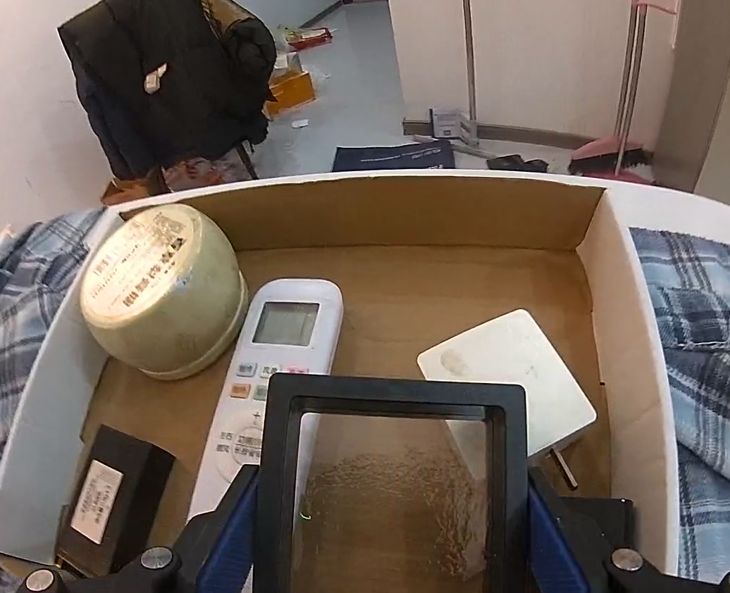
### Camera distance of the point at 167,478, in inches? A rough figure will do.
6 inches

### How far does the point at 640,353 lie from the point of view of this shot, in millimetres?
114 millimetres

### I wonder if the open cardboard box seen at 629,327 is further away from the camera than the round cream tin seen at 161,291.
No

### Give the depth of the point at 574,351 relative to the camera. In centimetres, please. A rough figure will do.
15 centimetres

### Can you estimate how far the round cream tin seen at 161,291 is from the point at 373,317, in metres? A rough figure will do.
0.09 metres

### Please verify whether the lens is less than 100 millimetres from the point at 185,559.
Yes

